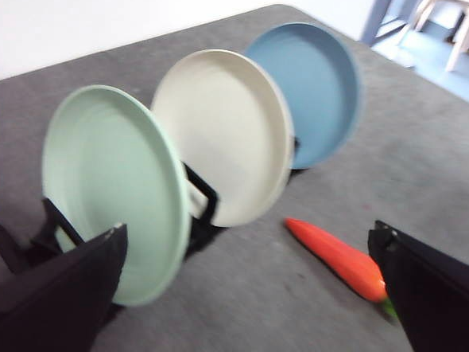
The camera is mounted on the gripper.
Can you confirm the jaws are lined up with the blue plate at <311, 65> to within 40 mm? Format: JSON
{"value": false}
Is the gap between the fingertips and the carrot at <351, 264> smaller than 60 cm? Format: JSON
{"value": true}
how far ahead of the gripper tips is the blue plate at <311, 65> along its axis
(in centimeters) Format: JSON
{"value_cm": 40.4}
